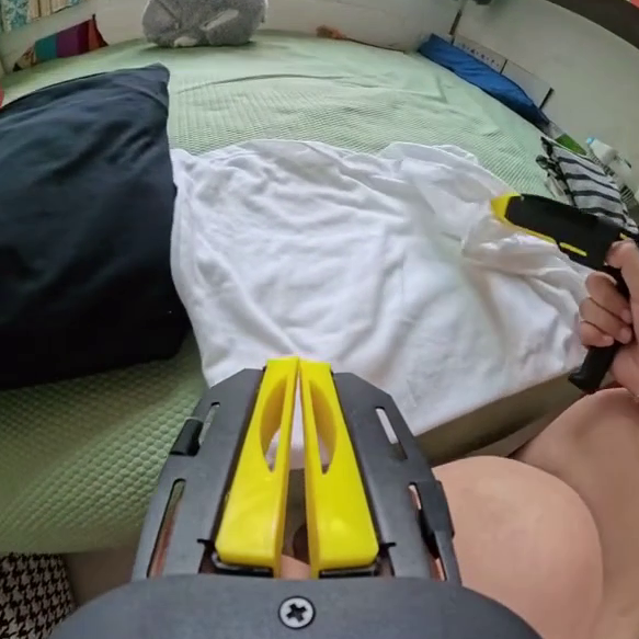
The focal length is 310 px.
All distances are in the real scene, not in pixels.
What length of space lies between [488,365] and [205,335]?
0.955 ft

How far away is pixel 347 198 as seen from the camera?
1.309 ft

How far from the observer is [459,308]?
0.335m

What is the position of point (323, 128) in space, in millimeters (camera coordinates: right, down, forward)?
(11, -351, 515)

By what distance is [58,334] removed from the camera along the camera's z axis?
0.184 metres

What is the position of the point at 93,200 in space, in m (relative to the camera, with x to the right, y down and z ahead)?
(-0.196, -0.116, 0.222)

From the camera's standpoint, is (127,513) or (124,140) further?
(124,140)

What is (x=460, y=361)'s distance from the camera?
0.306 metres

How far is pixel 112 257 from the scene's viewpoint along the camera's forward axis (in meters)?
0.216

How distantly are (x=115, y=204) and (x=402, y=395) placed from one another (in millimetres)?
318

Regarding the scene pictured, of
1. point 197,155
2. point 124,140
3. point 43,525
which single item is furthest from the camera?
point 197,155

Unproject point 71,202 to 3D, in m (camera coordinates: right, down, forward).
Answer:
(-0.214, -0.115, 0.211)

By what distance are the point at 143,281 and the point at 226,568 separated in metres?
0.233

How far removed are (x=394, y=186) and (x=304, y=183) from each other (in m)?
0.138

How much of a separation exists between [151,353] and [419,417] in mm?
251

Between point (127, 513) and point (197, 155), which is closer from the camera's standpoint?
point (127, 513)

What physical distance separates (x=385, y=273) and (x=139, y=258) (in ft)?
0.806

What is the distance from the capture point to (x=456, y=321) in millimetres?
325

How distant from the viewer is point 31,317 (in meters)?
0.169

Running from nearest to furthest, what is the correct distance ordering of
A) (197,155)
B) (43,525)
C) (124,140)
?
1. (43,525)
2. (124,140)
3. (197,155)

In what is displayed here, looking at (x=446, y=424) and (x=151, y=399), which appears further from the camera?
(x=446, y=424)

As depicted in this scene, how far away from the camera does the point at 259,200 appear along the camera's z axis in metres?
0.359

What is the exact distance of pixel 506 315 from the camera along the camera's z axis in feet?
1.147
